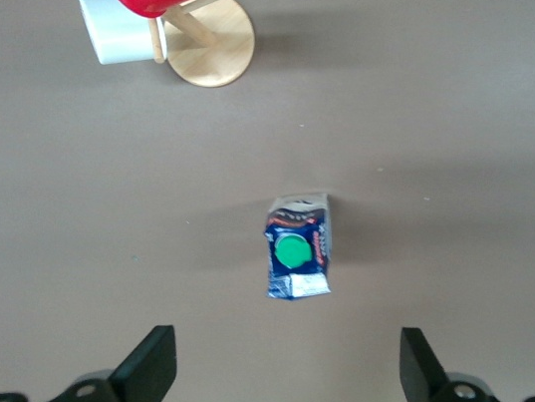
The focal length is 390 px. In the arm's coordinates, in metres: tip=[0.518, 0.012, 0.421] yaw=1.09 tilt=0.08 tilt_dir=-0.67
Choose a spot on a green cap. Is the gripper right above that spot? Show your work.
Green cap: pixel (292, 247)
Where the gripper would land: (305, 226)
Offset right in the picture ~ -0.013 m
Offset up in the picture ~ -0.018 m
Picture right, in the arm's axes = (cos(yaw), sin(yaw)) = (cos(1.09), sin(1.09)) = (0.462, 0.887)
Picture up, in the arm's axes = (-sin(yaw), cos(yaw)) = (-0.887, 0.462)
Move = offset right * picture right + offset up * picture up = -0.013 * (0.462, 0.887) + (-0.018) * (-0.887, 0.462) = (0.010, -0.020) m
Target = tip + move = (0.518, 0.012) + (0.010, -0.020) = (0.528, -0.008) m
Distance to move = sqrt(0.010**2 + (-0.020)**2) = 0.022 m
Lined up (within 0.02 m)? 0.022 >= 0.02, so no
